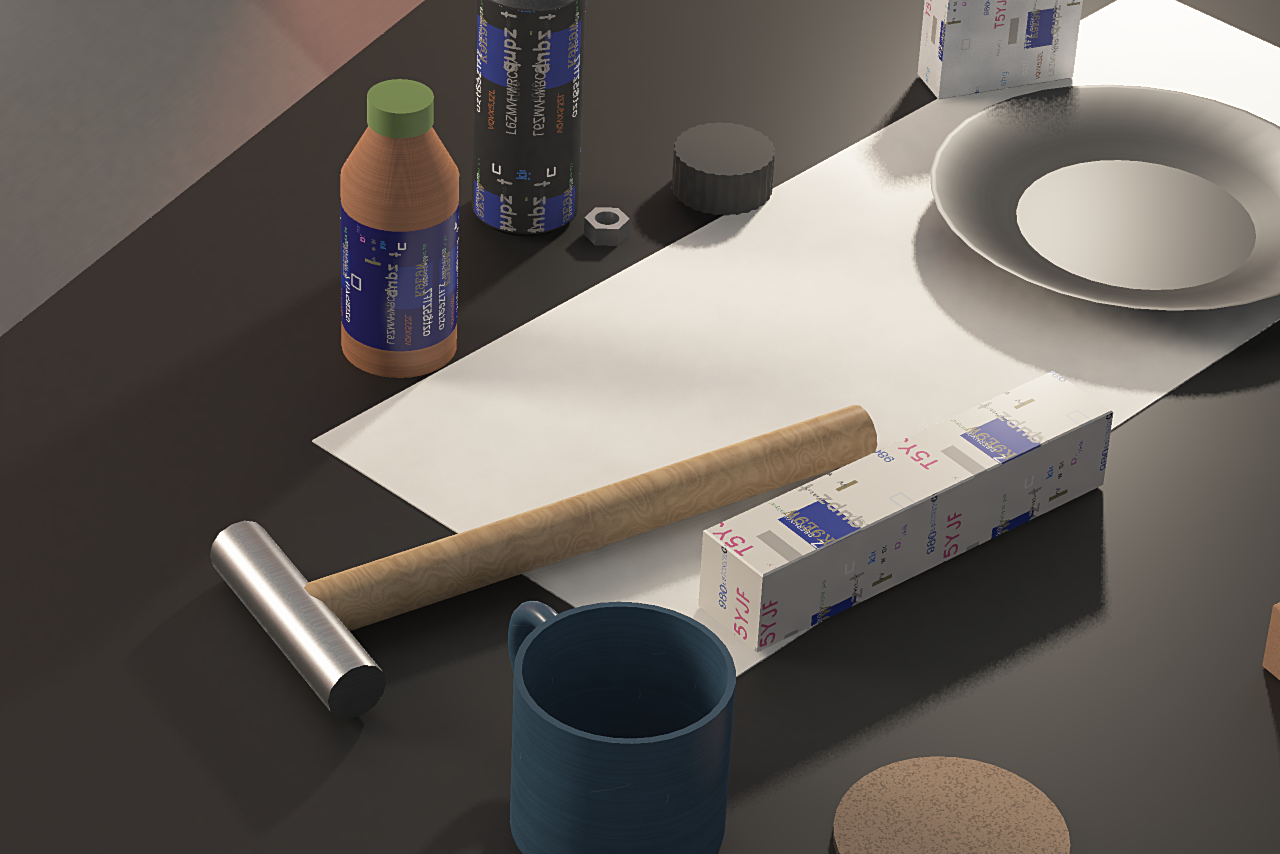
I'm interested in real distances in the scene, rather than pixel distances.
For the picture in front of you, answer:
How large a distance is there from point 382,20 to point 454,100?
1.47 m

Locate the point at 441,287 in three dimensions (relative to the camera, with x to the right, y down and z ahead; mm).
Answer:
(-91, -64, 1729)

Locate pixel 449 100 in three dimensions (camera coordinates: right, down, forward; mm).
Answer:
(-99, -170, 1952)

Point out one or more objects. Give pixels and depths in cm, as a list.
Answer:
- hammer (505, 549): 161.0 cm
- cap (723, 168): 186.3 cm

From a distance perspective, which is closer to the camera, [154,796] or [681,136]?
[154,796]

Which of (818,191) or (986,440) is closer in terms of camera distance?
(986,440)

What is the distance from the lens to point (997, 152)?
190.5cm

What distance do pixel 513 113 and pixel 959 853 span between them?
485 millimetres

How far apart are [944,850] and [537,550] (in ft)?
0.78

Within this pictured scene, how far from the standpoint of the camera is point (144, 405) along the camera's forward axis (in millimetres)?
1722

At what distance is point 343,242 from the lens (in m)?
1.72

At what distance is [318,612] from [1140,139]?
1.909ft

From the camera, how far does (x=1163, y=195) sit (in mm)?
1896

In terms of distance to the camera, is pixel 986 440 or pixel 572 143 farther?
pixel 572 143

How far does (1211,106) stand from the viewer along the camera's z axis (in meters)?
1.94

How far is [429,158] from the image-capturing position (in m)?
1.70

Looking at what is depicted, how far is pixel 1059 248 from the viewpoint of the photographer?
72.91 inches

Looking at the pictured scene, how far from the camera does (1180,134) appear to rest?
75.96 inches
